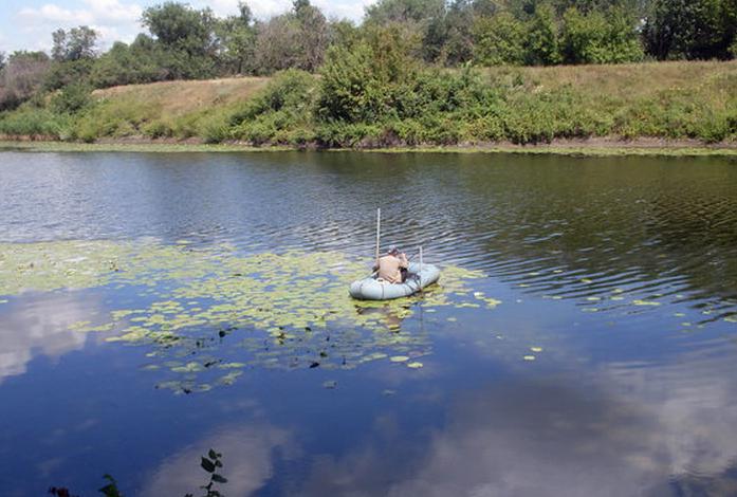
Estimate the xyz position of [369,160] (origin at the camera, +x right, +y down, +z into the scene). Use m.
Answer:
(0.07, -5.59, 47.22)

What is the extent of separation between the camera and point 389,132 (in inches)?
2227

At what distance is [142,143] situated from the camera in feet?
230

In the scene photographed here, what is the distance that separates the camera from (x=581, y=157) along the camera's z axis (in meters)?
44.1

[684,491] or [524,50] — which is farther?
[524,50]

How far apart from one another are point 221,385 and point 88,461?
8.26 ft

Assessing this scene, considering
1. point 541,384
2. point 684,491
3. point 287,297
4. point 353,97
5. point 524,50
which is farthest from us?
point 524,50

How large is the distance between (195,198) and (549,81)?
3598cm

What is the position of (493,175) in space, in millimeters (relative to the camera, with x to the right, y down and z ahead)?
(6176, -3638, 36938)

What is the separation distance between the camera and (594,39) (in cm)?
6419

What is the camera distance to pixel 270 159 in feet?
162

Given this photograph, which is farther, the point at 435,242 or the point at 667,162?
the point at 667,162

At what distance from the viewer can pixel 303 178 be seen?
38.4m

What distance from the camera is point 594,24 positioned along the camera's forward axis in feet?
210

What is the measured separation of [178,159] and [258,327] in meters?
39.7

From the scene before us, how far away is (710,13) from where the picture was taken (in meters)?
61.0

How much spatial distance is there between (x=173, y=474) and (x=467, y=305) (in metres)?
7.84

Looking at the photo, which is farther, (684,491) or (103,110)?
(103,110)

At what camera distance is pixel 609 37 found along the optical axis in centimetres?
6406

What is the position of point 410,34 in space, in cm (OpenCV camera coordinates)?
(389, -1971, 6869)

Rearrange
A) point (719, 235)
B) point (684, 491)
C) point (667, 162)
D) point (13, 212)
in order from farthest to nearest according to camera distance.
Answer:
1. point (667, 162)
2. point (13, 212)
3. point (719, 235)
4. point (684, 491)

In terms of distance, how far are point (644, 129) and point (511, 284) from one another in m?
35.9

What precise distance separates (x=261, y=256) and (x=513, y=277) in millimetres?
6861
